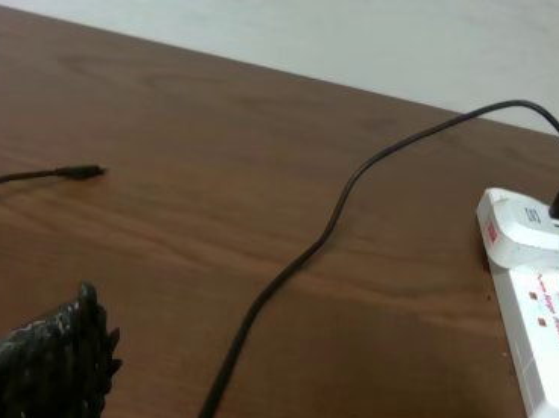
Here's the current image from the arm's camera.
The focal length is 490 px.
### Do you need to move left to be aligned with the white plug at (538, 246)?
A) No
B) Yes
A)

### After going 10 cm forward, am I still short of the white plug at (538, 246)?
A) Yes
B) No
A)

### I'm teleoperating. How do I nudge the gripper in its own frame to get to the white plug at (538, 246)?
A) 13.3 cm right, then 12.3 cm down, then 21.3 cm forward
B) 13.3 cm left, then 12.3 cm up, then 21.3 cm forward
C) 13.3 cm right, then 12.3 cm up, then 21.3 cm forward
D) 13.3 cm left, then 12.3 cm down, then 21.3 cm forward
A)

